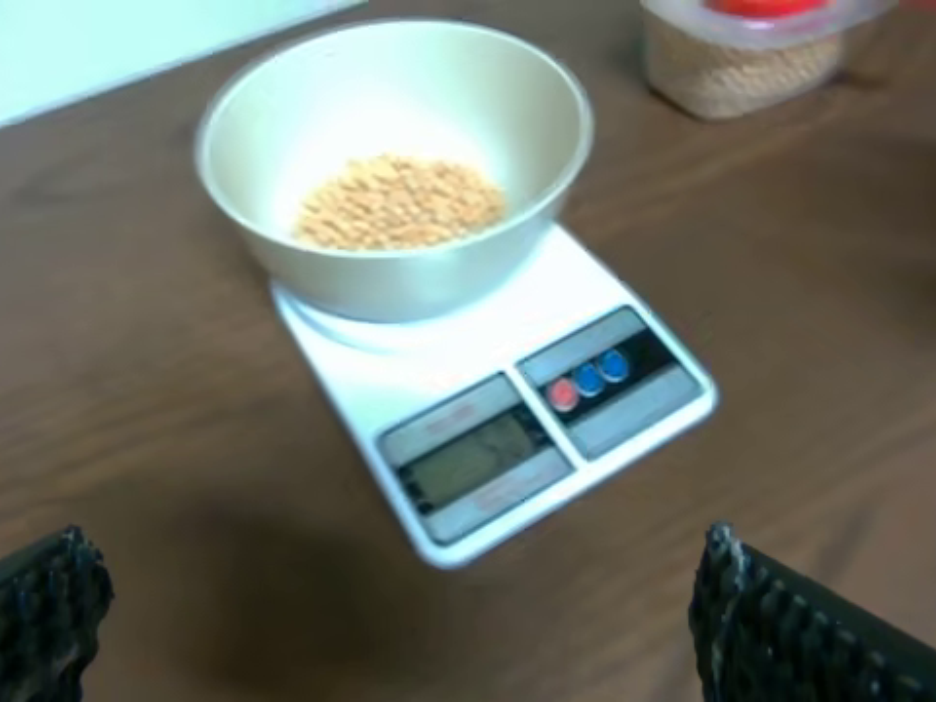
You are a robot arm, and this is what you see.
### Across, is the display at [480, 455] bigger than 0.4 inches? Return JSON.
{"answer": true}

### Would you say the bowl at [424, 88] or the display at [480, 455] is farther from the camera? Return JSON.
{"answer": "bowl"}

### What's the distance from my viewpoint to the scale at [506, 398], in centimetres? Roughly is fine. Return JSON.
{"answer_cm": 28}

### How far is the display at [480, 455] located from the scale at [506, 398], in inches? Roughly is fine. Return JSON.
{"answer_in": 1}

